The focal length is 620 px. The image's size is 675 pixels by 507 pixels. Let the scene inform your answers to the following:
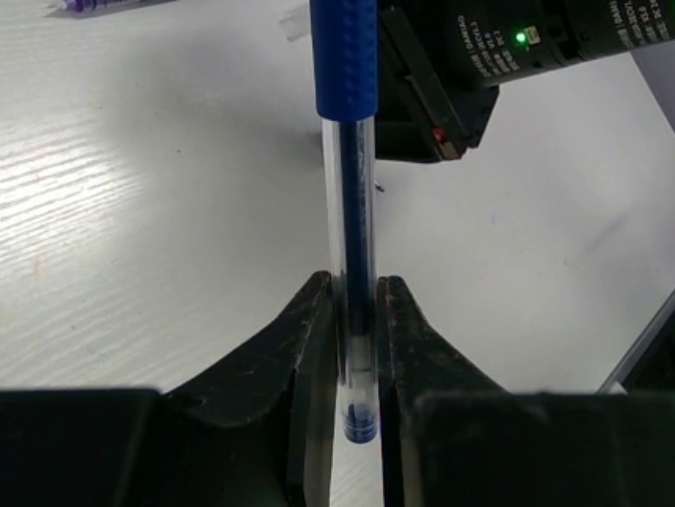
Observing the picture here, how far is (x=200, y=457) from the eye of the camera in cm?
4.5

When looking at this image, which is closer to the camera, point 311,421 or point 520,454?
point 520,454

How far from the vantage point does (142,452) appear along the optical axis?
0.04m

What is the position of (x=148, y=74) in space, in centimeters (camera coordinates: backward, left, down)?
(-29.9, 9.1, -8.7)

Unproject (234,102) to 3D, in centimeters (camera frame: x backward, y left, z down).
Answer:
(-32.2, 5.3, -7.9)

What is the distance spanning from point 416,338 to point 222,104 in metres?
0.25

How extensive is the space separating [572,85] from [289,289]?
0.38 metres

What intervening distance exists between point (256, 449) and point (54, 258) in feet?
0.75

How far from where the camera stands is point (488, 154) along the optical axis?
1.433 feet

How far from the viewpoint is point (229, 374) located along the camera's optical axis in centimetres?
8.8

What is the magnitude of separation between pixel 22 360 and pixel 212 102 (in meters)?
0.15

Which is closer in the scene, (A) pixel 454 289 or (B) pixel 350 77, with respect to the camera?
(B) pixel 350 77

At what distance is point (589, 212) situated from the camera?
1.610ft

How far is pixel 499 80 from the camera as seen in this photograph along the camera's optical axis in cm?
25.8

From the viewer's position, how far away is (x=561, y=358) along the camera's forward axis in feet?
1.34

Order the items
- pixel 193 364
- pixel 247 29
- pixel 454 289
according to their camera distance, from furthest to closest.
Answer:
pixel 454 289
pixel 247 29
pixel 193 364

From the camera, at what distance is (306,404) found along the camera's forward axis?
0.07 meters

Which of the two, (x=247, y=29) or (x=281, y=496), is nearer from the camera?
(x=281, y=496)

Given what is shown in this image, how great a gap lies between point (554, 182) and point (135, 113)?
325 mm

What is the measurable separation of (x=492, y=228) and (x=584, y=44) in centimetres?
19.7

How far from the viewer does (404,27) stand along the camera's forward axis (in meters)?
0.24

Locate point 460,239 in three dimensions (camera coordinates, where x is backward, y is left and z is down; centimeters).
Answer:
(-38.9, -7.9, -0.9)

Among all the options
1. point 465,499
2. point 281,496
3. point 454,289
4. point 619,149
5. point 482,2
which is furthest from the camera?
point 619,149
